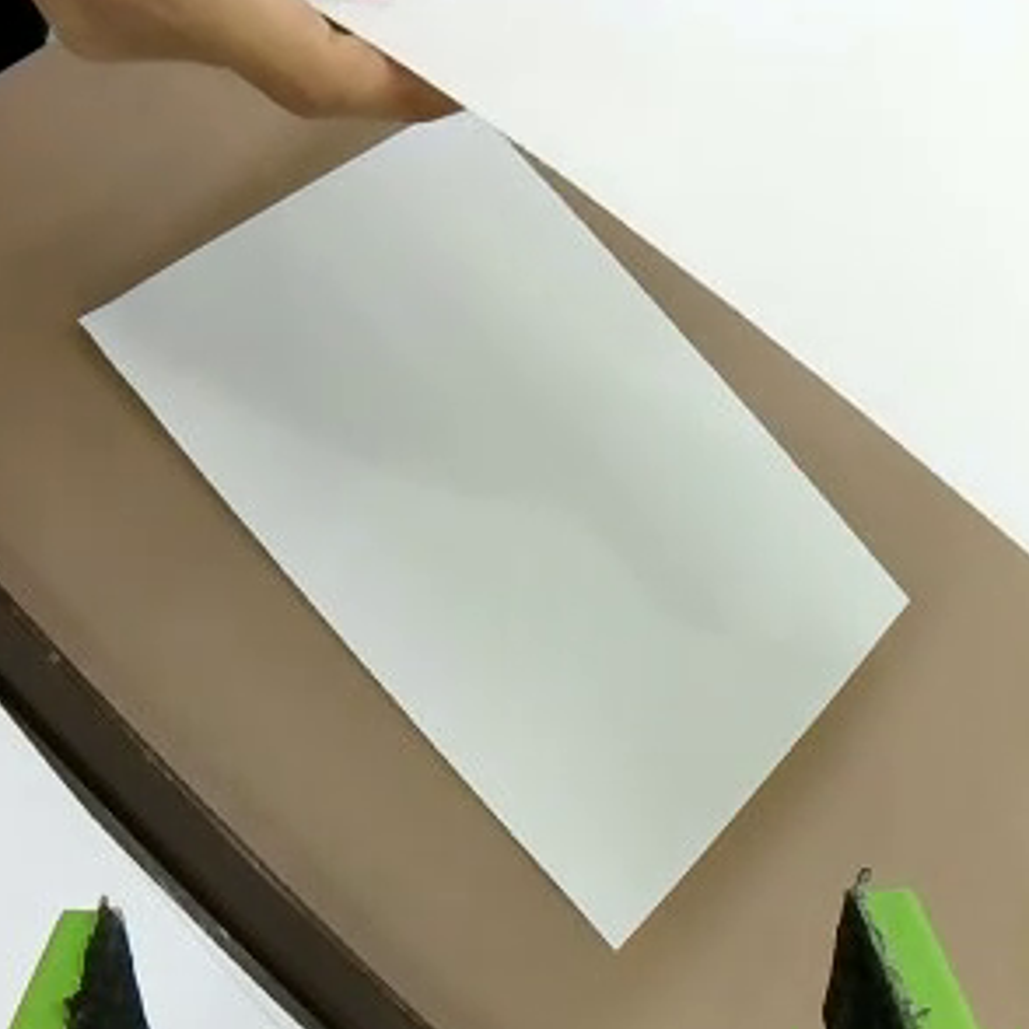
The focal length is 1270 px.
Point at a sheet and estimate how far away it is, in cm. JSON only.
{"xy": [421, 379], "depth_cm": 48.1}
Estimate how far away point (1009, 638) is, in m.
0.548
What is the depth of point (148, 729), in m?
0.400
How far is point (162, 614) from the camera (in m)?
0.414
